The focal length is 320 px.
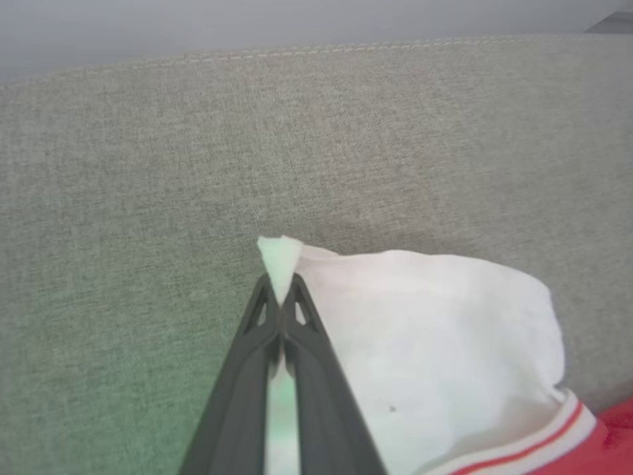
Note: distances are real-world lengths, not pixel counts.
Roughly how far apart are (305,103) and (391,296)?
0.271 feet

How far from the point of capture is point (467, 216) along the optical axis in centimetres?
14.1

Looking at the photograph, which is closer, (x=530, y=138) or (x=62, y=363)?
(x=62, y=363)

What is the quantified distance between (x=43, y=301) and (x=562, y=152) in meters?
0.226

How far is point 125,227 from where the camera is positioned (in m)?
0.102

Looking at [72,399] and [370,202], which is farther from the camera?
[370,202]

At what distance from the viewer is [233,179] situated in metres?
0.115

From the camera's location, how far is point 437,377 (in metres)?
0.120

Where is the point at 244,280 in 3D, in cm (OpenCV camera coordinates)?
(-2.5, 1.5, 11.0)

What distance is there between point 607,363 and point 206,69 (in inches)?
8.55

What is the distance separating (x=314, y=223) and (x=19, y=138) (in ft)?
0.351

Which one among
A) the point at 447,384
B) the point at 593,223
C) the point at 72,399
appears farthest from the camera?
the point at 593,223

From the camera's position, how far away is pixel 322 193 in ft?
0.406

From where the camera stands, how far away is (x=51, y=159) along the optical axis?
10.1cm

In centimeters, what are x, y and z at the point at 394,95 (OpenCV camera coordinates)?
(3.4, -6.2, 14.5)

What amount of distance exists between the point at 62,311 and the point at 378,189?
11.9 centimetres

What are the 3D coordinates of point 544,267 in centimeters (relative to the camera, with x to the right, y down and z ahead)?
(10.0, 1.3, 14.7)

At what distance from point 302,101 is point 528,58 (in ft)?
0.420

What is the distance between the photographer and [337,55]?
0.470ft

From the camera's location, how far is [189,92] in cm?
11.9

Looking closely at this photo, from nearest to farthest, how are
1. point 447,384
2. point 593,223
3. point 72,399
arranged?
point 72,399 < point 447,384 < point 593,223

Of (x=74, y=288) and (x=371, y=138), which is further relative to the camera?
(x=371, y=138)

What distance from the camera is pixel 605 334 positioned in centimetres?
15.2
